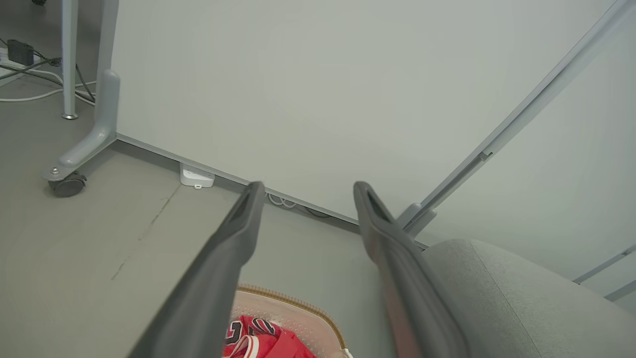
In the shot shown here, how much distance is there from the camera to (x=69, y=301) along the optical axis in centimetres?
39.9

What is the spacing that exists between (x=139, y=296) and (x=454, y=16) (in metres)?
0.869

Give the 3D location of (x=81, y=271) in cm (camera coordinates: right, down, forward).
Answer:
(-44.6, 19.1, 44.2)

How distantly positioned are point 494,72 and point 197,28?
0.704 meters

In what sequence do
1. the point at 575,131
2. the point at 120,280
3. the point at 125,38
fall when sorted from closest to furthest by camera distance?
the point at 120,280
the point at 125,38
the point at 575,131

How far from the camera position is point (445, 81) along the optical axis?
1.970 ft

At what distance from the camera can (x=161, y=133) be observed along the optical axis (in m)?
0.647

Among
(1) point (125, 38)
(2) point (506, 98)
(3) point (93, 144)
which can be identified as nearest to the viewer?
(1) point (125, 38)

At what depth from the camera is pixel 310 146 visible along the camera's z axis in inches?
27.20

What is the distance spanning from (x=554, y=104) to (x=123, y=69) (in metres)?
1.113

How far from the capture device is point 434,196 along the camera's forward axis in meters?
0.826

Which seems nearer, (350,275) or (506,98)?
(506,98)

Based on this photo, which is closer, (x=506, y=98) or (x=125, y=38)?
(x=125, y=38)

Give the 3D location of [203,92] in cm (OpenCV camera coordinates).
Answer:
(-27.5, -19.1, 59.1)

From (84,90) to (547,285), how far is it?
145.9 cm

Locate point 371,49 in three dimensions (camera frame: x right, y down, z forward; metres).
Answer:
(0.126, -0.276, 0.552)

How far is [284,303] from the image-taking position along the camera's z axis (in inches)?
17.46

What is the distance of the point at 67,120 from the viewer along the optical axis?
691 mm

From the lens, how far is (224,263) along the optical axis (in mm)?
70

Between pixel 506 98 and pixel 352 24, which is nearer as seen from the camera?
pixel 352 24

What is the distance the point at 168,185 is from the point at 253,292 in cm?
44.7

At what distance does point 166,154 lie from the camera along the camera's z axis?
2.245ft

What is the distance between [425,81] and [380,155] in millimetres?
229
